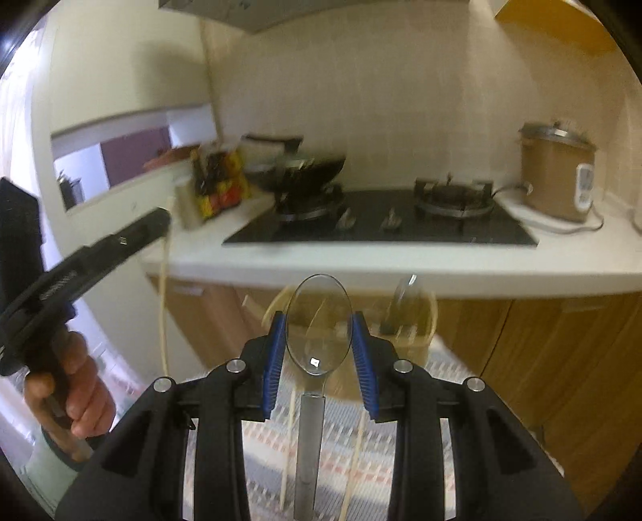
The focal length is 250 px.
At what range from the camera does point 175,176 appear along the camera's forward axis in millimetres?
760

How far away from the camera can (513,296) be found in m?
0.309

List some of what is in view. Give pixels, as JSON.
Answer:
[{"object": "spoon", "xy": [319, 333]}]

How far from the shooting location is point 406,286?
368mm

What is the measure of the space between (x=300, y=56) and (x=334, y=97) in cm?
22.5

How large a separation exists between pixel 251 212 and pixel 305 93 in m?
0.495

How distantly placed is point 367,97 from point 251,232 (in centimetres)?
61.1

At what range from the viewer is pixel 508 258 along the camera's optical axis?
0.323m

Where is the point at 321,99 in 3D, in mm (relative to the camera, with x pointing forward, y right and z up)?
(766, 7, 590)

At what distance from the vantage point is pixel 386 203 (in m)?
0.631

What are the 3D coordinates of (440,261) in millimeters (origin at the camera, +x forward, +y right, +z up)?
(357, 191, -1)

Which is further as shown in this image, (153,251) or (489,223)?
(153,251)

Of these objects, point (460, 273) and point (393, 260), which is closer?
point (460, 273)

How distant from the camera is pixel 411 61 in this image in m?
0.589

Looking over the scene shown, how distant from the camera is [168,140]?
1.044 meters

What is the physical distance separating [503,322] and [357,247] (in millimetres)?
323

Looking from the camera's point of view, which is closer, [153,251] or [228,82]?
[153,251]

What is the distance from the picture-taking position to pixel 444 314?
1.281 feet
